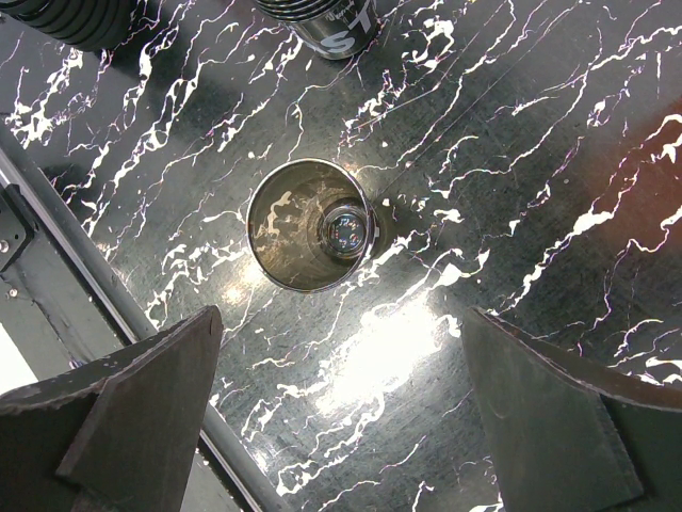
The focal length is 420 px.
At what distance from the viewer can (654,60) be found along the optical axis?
29.6 cm

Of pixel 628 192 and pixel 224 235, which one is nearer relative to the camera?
pixel 628 192

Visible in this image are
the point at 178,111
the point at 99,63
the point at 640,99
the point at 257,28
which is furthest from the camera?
the point at 99,63

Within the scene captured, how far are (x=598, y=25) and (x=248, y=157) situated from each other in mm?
301

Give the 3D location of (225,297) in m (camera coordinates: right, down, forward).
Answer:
(-0.115, 0.035, 0.401)

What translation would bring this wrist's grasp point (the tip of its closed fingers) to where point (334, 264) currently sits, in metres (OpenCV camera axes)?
(-0.008, -0.016, 0.219)

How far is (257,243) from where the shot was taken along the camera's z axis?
292mm

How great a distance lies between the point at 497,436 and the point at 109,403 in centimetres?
9.6

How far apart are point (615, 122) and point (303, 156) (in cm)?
24.7

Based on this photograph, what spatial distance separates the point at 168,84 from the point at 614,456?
1.517ft

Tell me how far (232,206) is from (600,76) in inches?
12.64

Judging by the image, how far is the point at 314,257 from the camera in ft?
1.223

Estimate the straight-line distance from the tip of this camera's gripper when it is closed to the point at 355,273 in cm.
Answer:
21.4

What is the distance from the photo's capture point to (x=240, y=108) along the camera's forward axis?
39.3 centimetres

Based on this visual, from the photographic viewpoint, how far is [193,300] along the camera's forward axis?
41.2 centimetres

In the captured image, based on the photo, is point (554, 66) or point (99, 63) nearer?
point (554, 66)

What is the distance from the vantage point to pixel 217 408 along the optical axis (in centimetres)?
40.7

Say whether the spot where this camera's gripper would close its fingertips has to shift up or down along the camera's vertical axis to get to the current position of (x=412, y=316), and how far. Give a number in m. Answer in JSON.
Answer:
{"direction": "down", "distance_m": 0.027}

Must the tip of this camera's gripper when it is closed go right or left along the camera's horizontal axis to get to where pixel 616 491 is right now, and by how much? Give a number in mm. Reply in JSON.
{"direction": "right", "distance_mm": 46}

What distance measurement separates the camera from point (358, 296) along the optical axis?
0.363 metres

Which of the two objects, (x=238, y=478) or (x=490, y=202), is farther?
(x=238, y=478)

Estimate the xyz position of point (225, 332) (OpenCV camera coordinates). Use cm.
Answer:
(-11.6, 6.9, 40.2)

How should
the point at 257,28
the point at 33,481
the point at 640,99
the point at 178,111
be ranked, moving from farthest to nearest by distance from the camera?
the point at 178,111, the point at 257,28, the point at 640,99, the point at 33,481

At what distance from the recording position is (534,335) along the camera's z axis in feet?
1.058

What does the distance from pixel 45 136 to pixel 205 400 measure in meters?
0.481

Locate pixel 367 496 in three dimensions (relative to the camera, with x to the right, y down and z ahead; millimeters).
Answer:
(19, 207, 364)

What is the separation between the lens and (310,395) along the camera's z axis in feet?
1.238
